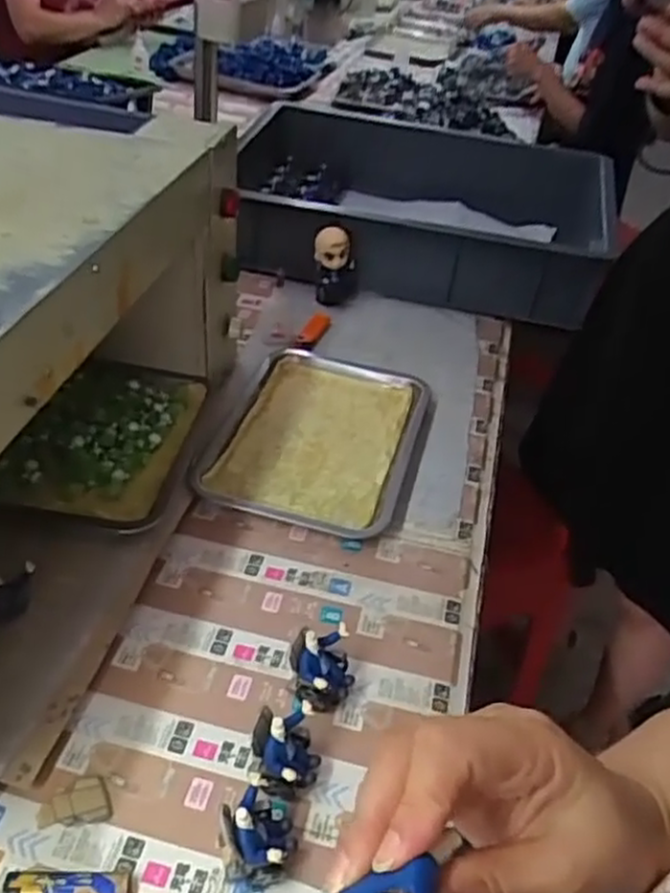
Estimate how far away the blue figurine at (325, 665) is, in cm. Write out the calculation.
Edges: (313, 630), (313, 711)
Real size ≈ 6.5 cm
Apparent size = 711 − 630 = 81 px
Focal length ≈ 740 px
Distance = focal length × real size ÷ apparent size = 740 × 6.5 ÷ 81 = 59.4 cm
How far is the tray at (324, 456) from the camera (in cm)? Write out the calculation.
Edges: (199, 462), (394, 513)
Real size ≈ 23.2 cm
Apparent size = √((394 − 199)² + (513 − 462)²) = 202 px
Distance = focal length × real size ÷ apparent size = 740 × 23.2 ÷ 202 = 85.0 cm
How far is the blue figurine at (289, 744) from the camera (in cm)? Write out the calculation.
Edges: (298, 705), (297, 793)
Real size ≈ 6.3 cm
Apparent size = √((298 − 297)² + (793 − 705)²) = 88 px
Distance = focal length × real size ÷ apparent size = 740 × 6.3 ÷ 88 = 53.0 cm
